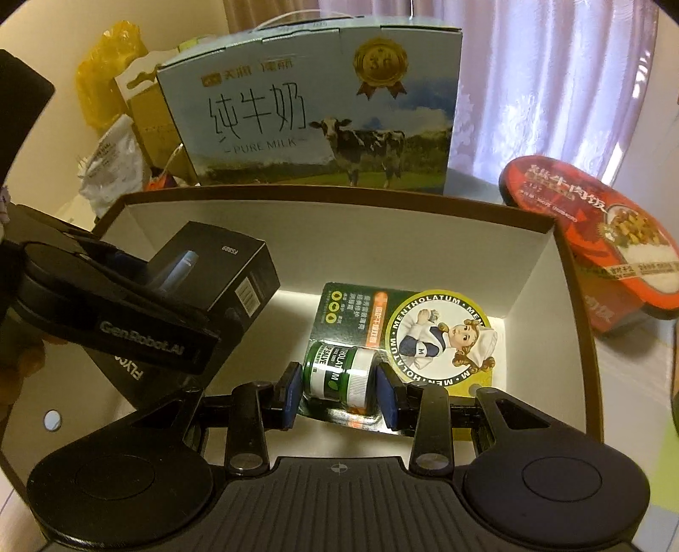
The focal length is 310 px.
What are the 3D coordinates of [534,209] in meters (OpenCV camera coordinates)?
(0.146, -0.063, 0.199)

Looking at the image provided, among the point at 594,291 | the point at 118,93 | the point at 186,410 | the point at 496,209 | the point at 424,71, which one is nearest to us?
the point at 186,410

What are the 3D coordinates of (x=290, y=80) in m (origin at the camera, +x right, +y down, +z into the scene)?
(-0.041, -0.182, 0.225)

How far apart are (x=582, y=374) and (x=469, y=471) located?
106mm

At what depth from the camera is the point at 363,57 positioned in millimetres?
208

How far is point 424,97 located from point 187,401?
0.286 m

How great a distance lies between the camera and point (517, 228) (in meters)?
0.169

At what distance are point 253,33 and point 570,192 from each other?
316 millimetres

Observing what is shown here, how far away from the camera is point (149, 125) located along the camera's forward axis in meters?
0.798

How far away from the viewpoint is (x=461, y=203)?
0.561 ft

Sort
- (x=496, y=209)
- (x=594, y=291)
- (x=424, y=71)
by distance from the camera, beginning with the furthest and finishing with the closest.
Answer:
(x=424, y=71)
(x=594, y=291)
(x=496, y=209)

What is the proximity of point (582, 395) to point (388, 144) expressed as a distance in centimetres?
26.5

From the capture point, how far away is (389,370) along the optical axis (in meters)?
0.123

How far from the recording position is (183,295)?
6.63 inches

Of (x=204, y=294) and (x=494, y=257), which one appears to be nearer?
(x=204, y=294)

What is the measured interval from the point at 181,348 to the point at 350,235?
0.133m

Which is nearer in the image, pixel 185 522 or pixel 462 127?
pixel 185 522

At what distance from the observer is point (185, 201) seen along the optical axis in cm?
21.7

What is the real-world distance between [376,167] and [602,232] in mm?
222

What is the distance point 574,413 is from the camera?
0.110m

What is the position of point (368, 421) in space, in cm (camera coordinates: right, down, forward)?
(1.4, 6.0, 14.1)

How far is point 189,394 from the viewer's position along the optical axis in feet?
0.281

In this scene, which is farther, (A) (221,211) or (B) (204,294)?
(A) (221,211)
